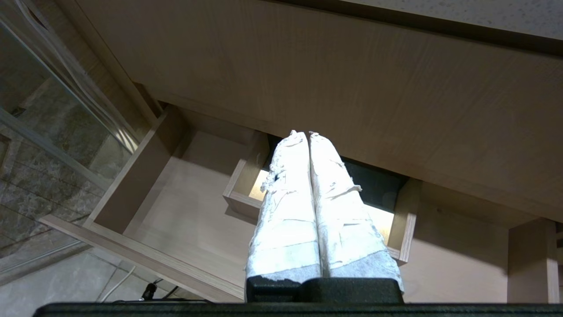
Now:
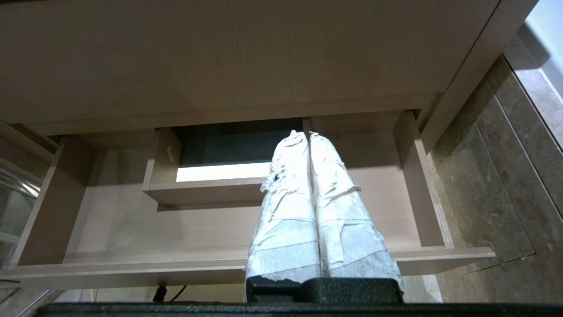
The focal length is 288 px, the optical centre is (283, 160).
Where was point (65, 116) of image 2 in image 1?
[183, 94]
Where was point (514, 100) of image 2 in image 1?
out of view
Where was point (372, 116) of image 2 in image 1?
[497, 207]
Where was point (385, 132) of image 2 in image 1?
[499, 224]
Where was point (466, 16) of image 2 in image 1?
out of view
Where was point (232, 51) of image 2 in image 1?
[392, 102]
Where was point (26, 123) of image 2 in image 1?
[146, 85]
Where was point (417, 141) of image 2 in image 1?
[550, 262]
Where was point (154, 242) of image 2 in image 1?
[215, 240]
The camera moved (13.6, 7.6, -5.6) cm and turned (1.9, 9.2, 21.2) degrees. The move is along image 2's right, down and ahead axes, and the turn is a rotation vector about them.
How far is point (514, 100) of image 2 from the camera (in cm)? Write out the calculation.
Match in image 1: out of view, so can't triangulate
Estimated depth ≈ 50.9 cm
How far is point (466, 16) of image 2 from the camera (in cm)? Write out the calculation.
Match in image 1: out of view, so can't triangulate
Estimated depth ≈ 44.3 cm
